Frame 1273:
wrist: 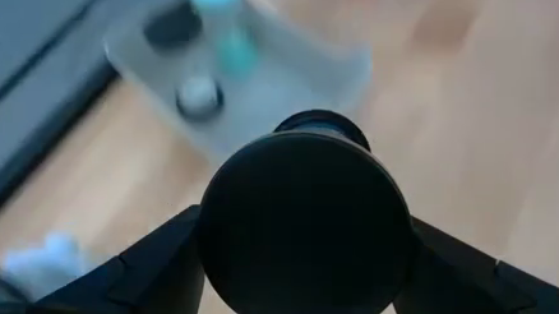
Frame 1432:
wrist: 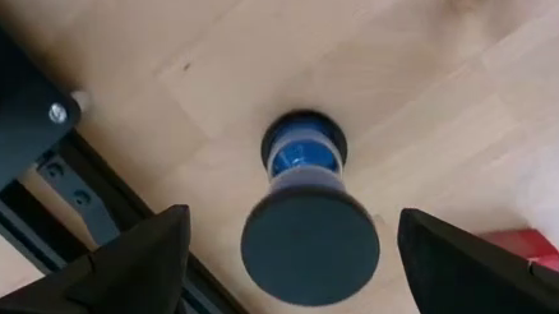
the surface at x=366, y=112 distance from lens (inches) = 9
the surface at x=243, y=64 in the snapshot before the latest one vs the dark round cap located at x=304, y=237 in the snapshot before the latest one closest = dark round cap located at x=304, y=237 in the snapshot before the latest one
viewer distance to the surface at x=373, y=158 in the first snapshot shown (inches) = 3
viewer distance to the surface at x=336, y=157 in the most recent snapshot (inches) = 8
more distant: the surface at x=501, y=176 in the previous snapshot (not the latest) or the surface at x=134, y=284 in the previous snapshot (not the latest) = surface at x=501, y=176 in the previous snapshot (not the latest)
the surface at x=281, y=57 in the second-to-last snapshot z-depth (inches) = 16
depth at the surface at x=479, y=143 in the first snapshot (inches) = 14
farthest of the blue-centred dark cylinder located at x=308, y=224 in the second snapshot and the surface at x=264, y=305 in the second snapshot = surface at x=264, y=305 in the second snapshot
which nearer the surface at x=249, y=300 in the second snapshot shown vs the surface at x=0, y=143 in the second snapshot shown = surface at x=0, y=143 in the second snapshot shown
